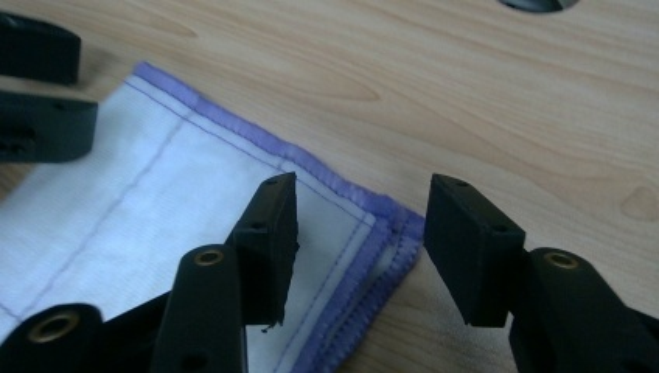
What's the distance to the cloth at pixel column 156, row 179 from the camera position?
11.8 centimeters
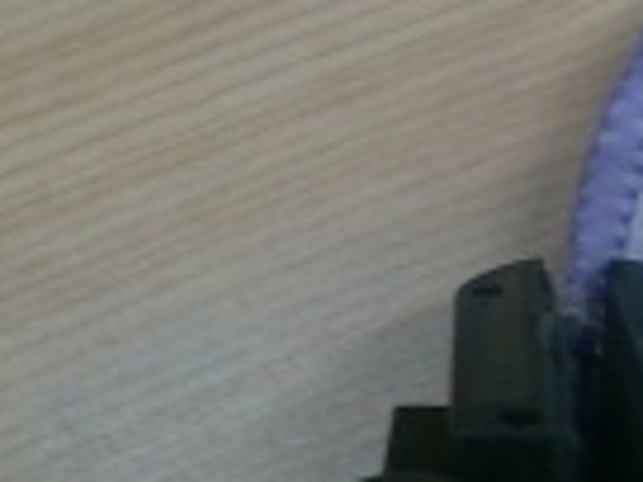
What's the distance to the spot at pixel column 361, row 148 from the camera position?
12.9 centimeters
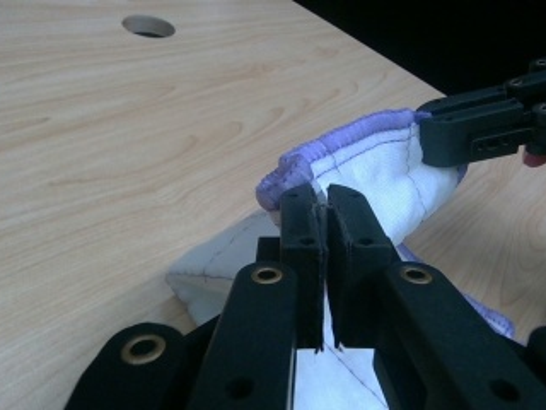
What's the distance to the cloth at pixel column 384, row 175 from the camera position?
14.1 centimeters
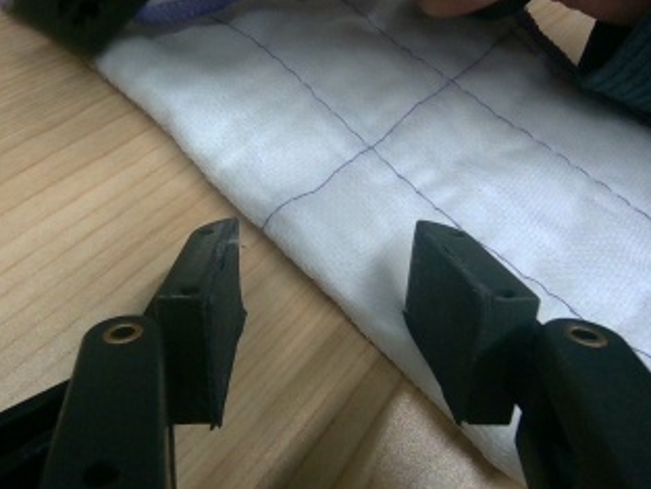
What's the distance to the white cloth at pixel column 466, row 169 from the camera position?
13.9 centimeters
